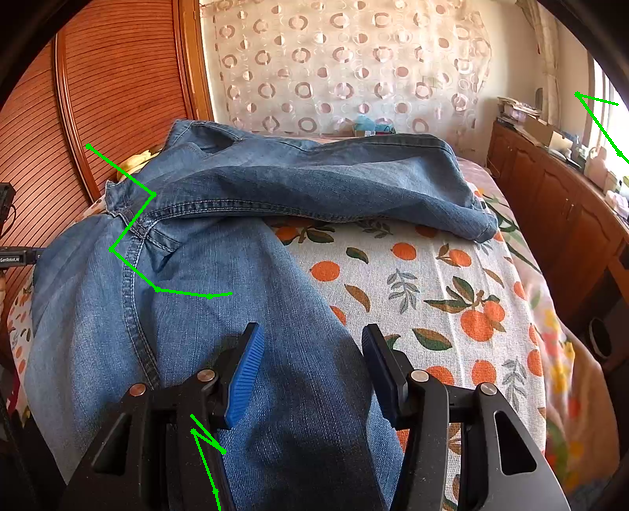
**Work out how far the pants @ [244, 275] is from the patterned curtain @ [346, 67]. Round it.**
1.94 meters.

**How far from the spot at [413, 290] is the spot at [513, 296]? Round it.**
0.09 meters.

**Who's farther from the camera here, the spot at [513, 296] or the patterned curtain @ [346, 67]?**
The patterned curtain @ [346, 67].

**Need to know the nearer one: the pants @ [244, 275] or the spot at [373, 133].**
The pants @ [244, 275].

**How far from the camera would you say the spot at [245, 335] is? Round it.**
0.11 meters.

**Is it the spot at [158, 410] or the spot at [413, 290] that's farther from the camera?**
The spot at [413, 290].

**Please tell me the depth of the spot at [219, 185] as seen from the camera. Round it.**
0.18 meters.

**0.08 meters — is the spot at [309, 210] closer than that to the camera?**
No.

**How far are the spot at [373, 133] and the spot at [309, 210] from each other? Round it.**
1.73 meters.

